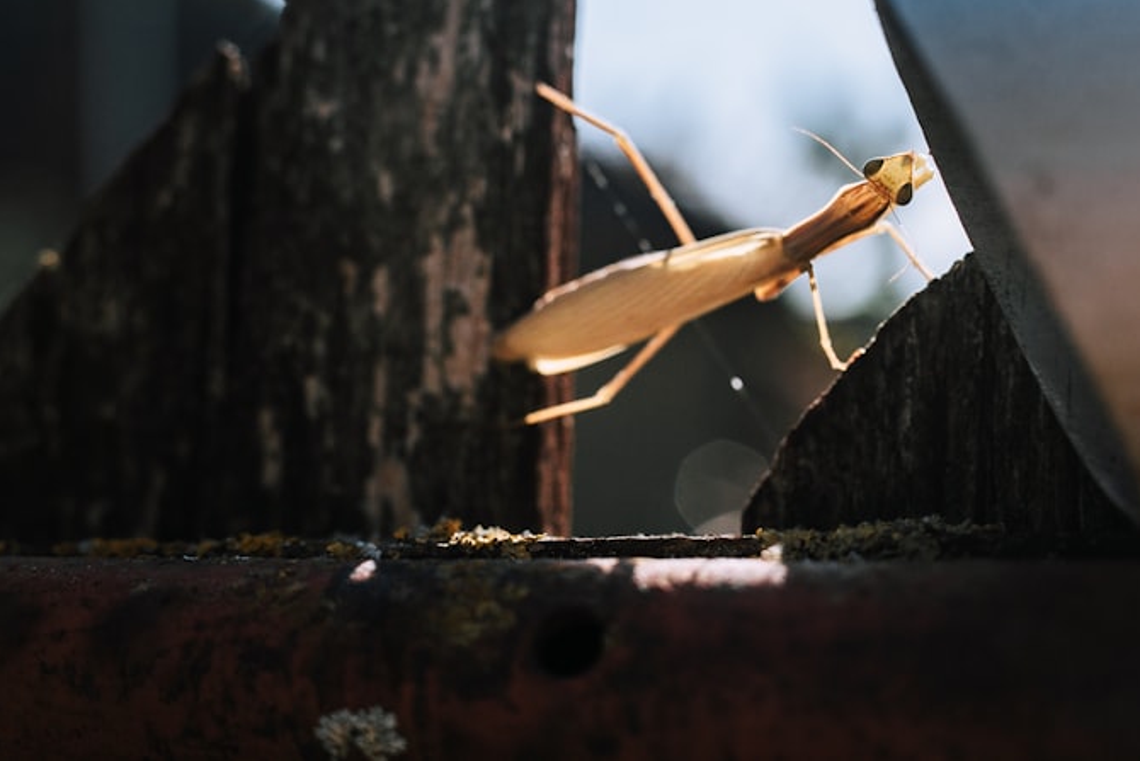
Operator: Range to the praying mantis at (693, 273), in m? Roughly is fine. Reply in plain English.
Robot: Maybe 0.28 metres.
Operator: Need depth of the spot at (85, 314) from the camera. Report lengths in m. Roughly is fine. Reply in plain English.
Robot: I'd estimate 0.24 metres.
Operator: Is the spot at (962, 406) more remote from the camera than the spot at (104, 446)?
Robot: No.
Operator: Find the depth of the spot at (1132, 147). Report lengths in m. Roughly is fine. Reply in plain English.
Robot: I'd estimate 0.15 metres.
